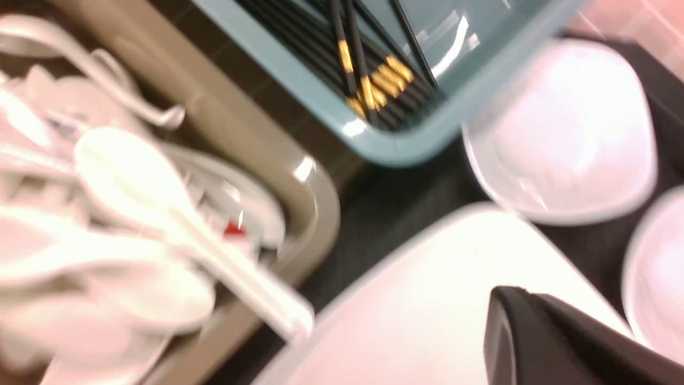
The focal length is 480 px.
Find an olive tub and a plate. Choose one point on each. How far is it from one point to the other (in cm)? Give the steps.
Olive tub: pixel (320, 203), depth ~ 24.3 cm
Plate: pixel (416, 299), depth ~ 31.4 cm
Gap in the image plane ~ 8.6 cm
Depth gap = 31.4 - 24.3 = 7.1 cm
Total distance = sqrt(gap in the image plane**2 + depth gap**2) = sqrt(8.6**2 + 7.1**2) = 11.2 cm
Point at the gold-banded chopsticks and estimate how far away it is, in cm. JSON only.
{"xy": [369, 91], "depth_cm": 32.5}
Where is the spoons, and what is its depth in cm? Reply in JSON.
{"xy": [133, 182], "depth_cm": 26.1}
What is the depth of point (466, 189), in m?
0.334
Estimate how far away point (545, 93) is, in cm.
35.6
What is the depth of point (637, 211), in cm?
33.9
